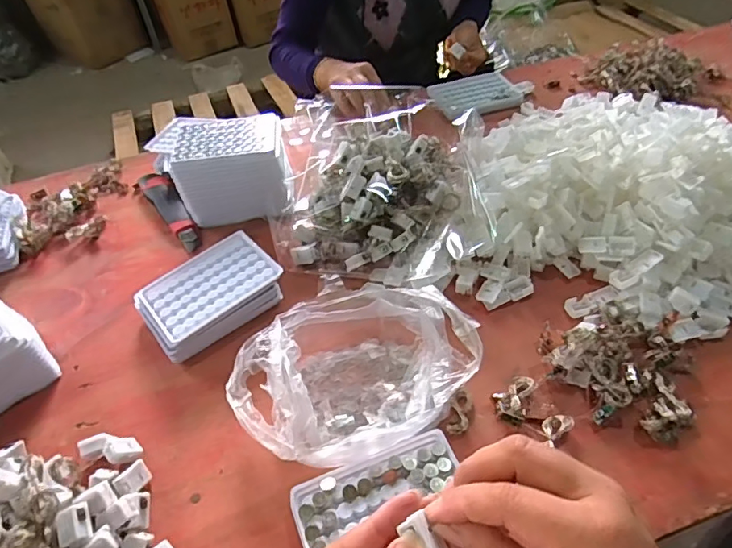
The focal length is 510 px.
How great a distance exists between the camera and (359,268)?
22.87 inches

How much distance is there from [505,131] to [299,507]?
0.494 m

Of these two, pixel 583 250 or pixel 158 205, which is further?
pixel 158 205

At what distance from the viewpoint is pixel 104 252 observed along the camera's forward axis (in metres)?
0.643

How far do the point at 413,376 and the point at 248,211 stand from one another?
0.311 meters

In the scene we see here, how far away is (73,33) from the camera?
2130mm

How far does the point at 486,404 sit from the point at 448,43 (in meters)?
0.716

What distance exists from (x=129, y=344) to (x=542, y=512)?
0.452 m

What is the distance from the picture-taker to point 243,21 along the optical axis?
2.259 metres

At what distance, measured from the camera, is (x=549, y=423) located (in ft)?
1.417

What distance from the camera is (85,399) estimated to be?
19.58 inches

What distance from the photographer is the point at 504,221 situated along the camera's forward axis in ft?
1.905

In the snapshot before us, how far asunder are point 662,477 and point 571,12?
214.9cm

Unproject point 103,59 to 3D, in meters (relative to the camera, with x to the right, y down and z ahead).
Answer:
(-1.149, -0.941, 2.227)

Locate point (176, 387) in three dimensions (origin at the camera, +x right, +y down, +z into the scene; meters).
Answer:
(-0.186, 0.111, 0.498)

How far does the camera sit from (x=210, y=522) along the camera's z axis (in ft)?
1.333

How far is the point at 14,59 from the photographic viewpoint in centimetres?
221.0

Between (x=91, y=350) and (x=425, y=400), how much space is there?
35.5cm

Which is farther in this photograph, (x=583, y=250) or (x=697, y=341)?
(x=583, y=250)

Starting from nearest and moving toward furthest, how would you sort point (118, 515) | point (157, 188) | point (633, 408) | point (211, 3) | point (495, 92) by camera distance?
point (118, 515)
point (633, 408)
point (157, 188)
point (495, 92)
point (211, 3)

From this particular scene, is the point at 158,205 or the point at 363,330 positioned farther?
the point at 158,205

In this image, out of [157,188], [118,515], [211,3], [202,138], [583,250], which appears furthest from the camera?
[211,3]

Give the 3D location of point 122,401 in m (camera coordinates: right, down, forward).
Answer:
(-0.236, 0.124, 0.491)
